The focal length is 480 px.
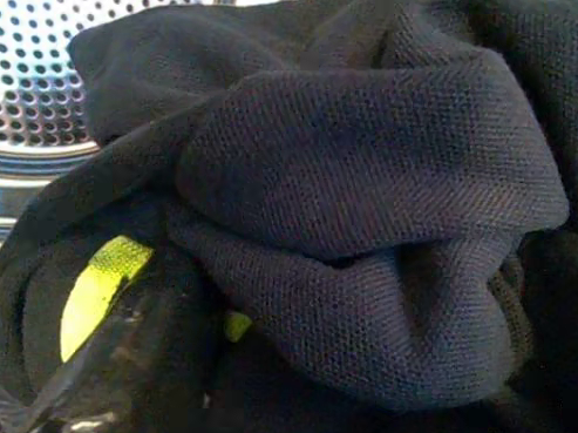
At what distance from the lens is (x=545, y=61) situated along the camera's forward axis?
0.066m

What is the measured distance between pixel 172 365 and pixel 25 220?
0.065 metres

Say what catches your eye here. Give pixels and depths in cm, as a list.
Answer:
- drum [26,39]: 44.2 cm

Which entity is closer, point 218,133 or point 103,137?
point 218,133

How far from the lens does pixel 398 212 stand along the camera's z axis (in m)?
0.062

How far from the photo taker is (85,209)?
98 millimetres

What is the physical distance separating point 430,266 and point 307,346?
0.020 m

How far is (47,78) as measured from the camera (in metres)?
0.456

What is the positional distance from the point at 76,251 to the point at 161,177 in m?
0.034

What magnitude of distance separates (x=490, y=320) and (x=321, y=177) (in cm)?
3.1

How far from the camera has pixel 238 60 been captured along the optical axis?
0.350 feet

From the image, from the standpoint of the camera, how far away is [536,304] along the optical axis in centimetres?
8.1

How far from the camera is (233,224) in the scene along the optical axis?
73 millimetres

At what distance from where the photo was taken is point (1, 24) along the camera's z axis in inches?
17.01

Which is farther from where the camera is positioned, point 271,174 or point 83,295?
point 83,295

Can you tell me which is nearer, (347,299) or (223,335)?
(347,299)

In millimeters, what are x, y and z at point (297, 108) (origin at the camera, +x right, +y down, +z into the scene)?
(1, -14, 62)

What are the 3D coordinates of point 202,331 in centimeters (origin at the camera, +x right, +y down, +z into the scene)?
(-1.3, 1.8, 7.5)
